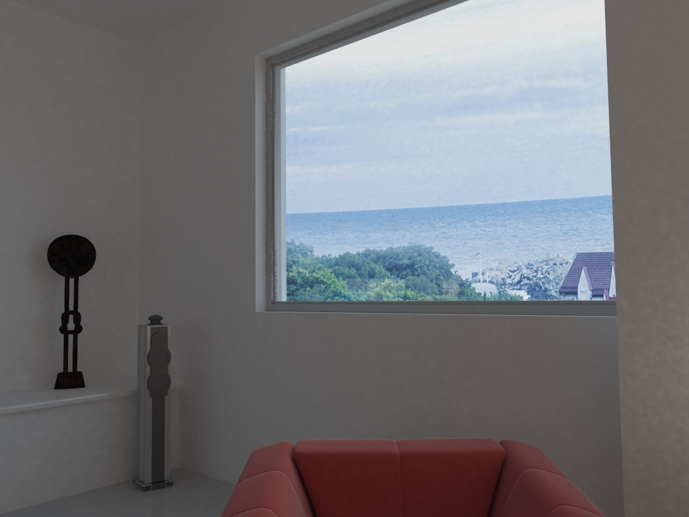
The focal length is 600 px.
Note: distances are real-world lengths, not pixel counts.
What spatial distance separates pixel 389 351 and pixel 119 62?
349 centimetres

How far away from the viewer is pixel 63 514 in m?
3.61

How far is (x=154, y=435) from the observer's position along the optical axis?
161 inches

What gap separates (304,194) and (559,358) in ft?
6.56

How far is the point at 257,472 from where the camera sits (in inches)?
80.9

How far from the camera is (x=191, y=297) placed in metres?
4.57

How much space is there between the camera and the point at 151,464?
13.4ft

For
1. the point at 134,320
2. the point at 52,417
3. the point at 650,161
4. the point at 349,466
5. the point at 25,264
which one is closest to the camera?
the point at 349,466

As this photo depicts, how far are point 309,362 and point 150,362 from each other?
1.17 m

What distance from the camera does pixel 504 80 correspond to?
3.09 m

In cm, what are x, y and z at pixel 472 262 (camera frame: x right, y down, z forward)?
(68, 2, 317)

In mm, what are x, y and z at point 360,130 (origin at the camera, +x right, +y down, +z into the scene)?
(102, -792, 3708)

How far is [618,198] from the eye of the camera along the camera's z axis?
2.39m

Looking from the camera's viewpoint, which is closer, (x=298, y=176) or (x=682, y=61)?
(x=682, y=61)

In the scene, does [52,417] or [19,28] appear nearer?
[52,417]

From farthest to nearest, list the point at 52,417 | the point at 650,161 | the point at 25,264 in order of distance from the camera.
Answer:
the point at 25,264 > the point at 52,417 > the point at 650,161

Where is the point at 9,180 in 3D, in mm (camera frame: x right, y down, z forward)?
(-2434, -569, 4330)

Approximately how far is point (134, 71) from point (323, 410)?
339 centimetres

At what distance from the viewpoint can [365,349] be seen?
3.45 meters

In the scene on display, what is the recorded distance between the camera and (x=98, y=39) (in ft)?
16.1

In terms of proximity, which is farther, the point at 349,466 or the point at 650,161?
the point at 650,161

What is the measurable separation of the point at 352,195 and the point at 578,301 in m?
1.53

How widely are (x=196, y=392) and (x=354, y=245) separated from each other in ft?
5.84
